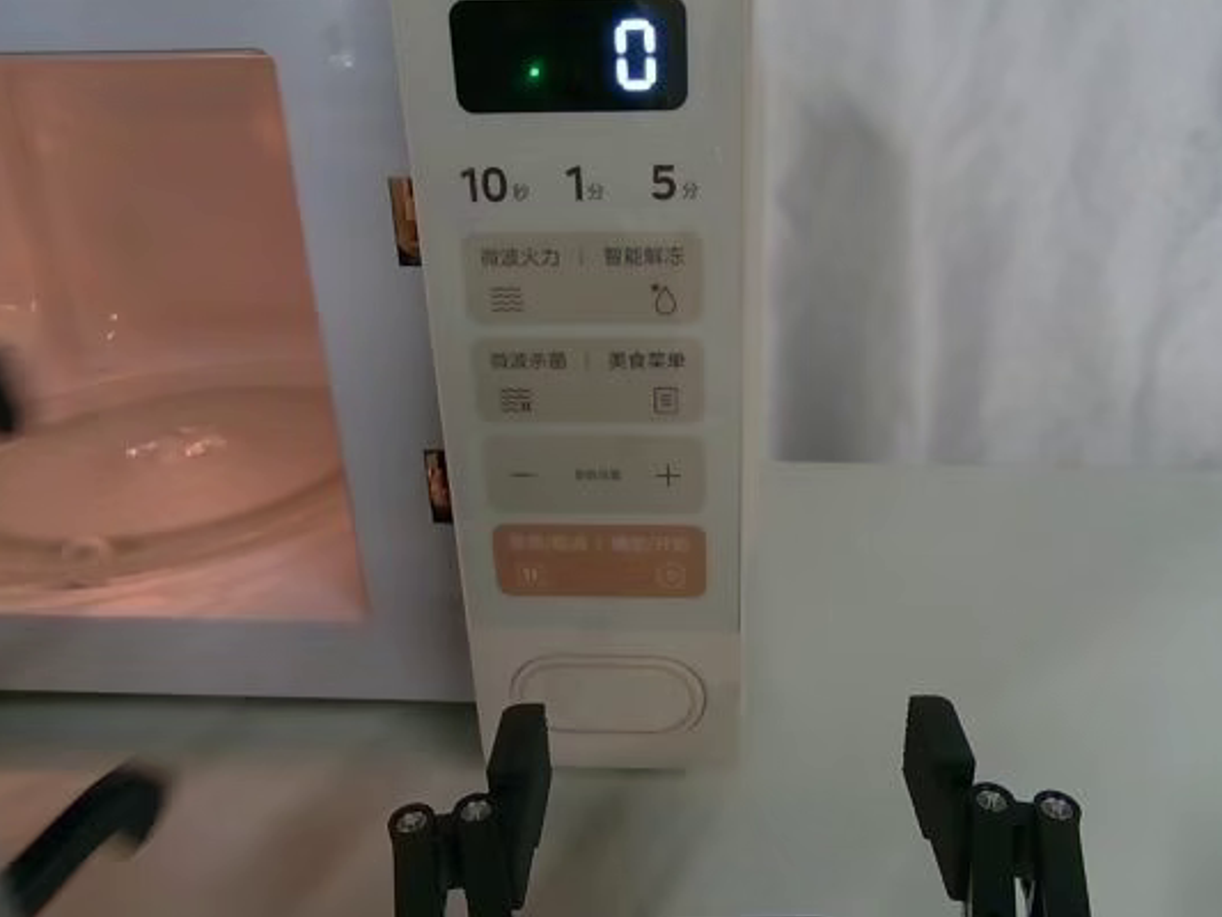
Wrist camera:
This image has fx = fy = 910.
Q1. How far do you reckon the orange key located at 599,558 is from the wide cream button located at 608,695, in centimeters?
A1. Roughly 4.7 centimeters in a straight line.

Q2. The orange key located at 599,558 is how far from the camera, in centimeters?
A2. Maybe 24.8 centimeters.

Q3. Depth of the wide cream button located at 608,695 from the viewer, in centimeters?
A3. That's 26.7 centimeters.

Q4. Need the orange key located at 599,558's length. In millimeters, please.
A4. Maybe 58 millimeters.

